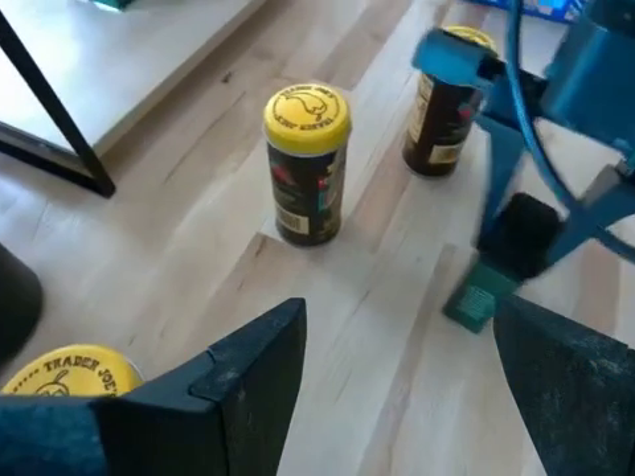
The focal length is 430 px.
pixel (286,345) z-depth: 8.8 centimetres
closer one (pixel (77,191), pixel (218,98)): pixel (77,191)
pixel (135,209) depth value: 33.7 centimetres
